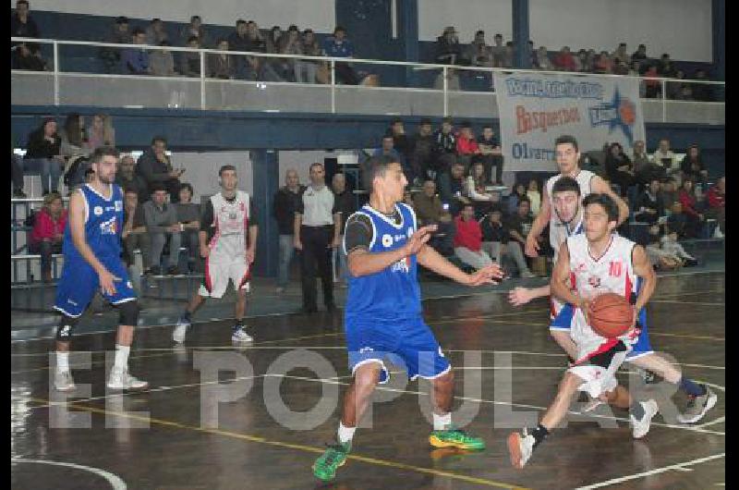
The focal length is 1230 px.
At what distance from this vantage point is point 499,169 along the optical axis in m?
27.7

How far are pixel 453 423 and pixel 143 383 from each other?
450 centimetres

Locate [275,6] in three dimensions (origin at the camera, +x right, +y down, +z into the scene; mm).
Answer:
(-2505, -6379, 32844)

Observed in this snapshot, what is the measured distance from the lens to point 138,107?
2292 centimetres

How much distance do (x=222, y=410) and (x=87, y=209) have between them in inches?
102

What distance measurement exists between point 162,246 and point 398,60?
50.7 ft

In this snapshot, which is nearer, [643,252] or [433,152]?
[643,252]

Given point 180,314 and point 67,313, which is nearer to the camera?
point 67,313

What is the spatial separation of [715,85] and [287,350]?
26.1 metres

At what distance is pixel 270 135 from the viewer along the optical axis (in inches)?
1004

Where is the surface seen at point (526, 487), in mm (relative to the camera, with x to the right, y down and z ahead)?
(1055, 1633, 8281)

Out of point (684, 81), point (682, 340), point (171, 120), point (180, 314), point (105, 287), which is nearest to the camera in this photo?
point (105, 287)

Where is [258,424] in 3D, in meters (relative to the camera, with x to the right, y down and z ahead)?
(-0.98, 1.58, 10.84)

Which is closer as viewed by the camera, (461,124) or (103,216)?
(103,216)

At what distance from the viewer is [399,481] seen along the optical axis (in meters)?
8.57

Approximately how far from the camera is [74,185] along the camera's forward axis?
2017 cm

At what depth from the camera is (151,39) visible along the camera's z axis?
81.9 ft

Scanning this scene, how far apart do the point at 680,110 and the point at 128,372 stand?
74.5 feet

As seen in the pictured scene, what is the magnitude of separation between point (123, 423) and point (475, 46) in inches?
879

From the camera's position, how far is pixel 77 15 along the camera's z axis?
28.9m

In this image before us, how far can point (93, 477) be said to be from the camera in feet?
29.3

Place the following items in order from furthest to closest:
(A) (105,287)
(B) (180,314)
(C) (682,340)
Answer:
(B) (180,314), (C) (682,340), (A) (105,287)

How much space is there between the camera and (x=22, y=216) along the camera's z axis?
23250 mm
